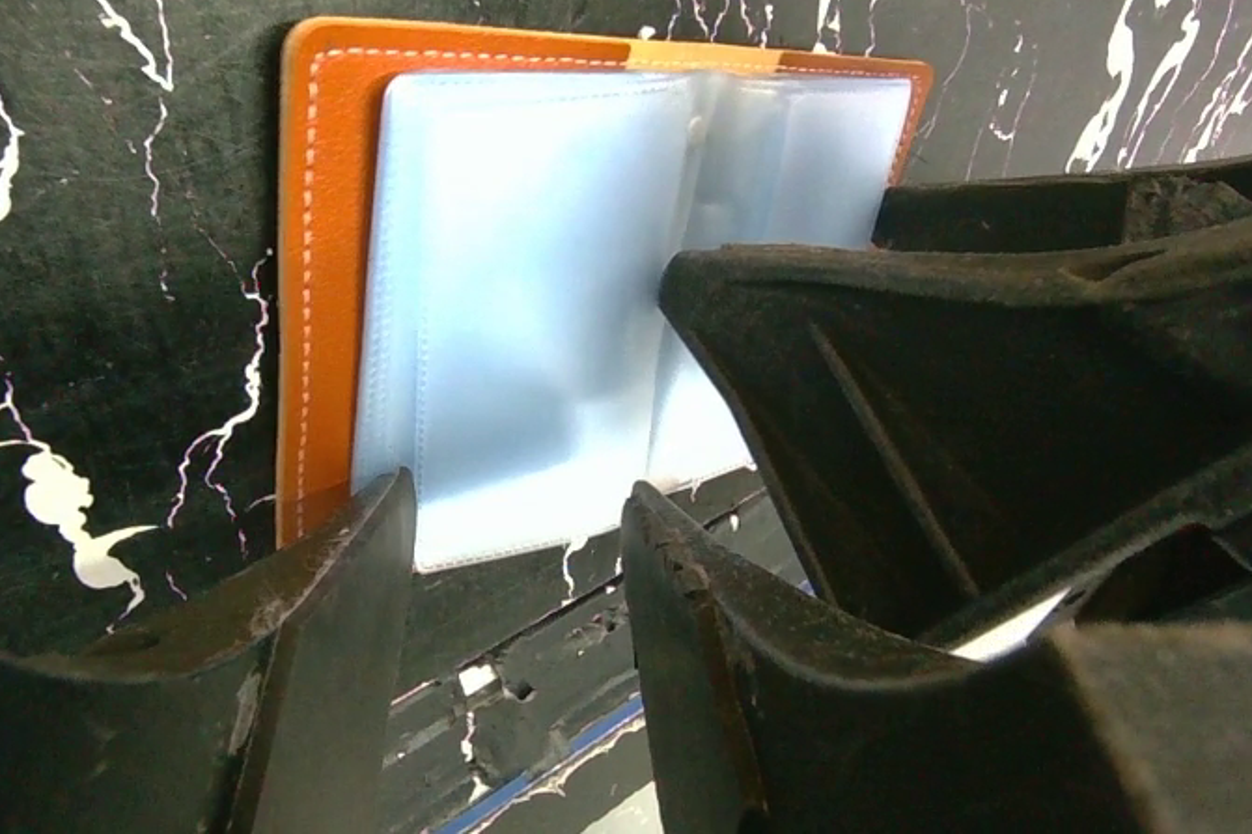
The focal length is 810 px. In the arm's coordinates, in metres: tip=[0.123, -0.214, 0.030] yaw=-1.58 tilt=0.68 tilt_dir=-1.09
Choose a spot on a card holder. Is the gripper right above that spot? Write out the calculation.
Card holder: pixel (540, 400)
Spot straight below the gripper: (479, 461)
Gap right in the picture ≈ 0.013 m
Gap up in the picture ≈ 0.009 m
Picture right, in the arm's axes = (cos(yaw), sin(yaw)) = (cos(-1.58), sin(-1.58)) = (-0.009, -1.000)
Picture up, in the arm's axes = (-sin(yaw), cos(yaw)) = (1.000, -0.009)
Move = gap right * picture right + gap up * picture up = 0.013 * (-0.009, -1.000) + 0.009 * (1.000, -0.009) = (0.009, -0.013) m
Goal = tip + move = (0.123, -0.214) + (0.009, -0.013) = (0.132, -0.227) m
Distance to move = sqrt(0.009^2 + (-0.013)^2) = 0.016 m
Lined up (within 0.02 m)? 0.016 < 0.02, so yes
